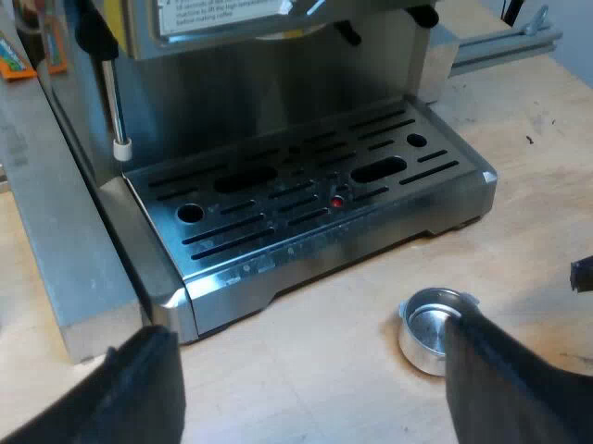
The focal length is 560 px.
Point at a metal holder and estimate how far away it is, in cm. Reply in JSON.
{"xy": [429, 326], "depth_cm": 42.8}
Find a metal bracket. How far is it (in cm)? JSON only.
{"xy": [505, 46], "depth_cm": 71.1}
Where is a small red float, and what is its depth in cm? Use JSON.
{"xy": [337, 200], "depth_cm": 45.7}
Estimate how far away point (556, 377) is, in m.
0.088
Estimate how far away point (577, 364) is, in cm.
44.8
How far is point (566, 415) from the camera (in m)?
0.077
